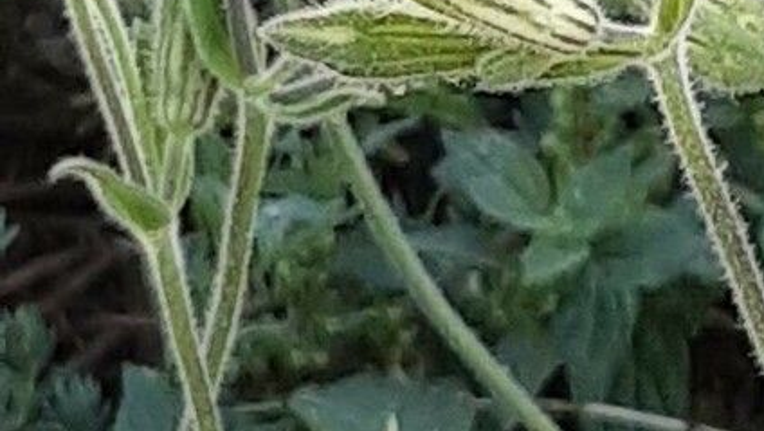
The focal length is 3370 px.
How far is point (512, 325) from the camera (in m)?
0.287
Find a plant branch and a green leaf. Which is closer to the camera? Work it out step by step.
Plant branch: at (87, 24), depth ≈ 24.3 cm
Green leaf: at (372, 415), depth ≈ 27.8 cm
Comparison: 24.3 < 27.8
Answer: plant branch
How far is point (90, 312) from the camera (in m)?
0.309
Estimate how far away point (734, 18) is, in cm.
23.1
